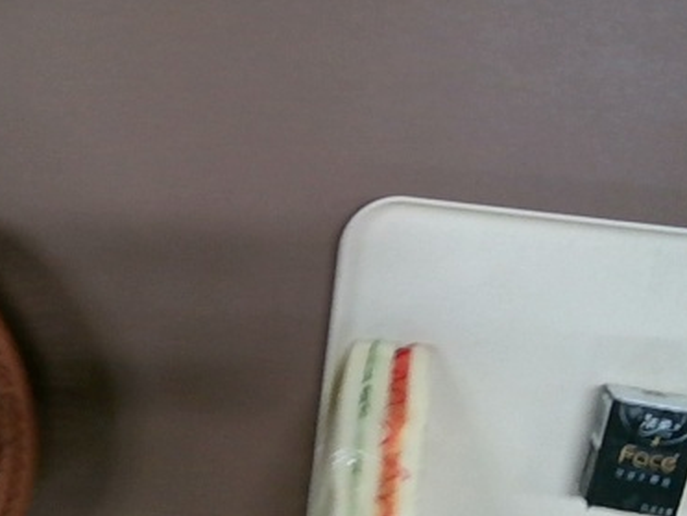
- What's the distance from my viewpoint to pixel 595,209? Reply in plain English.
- Pixel 595,209 lies at roughly 43.5 cm from the camera.
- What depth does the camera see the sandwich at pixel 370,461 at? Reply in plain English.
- As far as I can tell, the sandwich at pixel 370,461 is 41.0 cm from the camera.
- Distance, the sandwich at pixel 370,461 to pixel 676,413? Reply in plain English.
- A string stretched from the sandwich at pixel 370,461 to pixel 676,413 would measure 17.8 cm.
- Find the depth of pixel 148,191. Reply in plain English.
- Seen from the camera, pixel 148,191 lies at a depth of 44.6 cm.
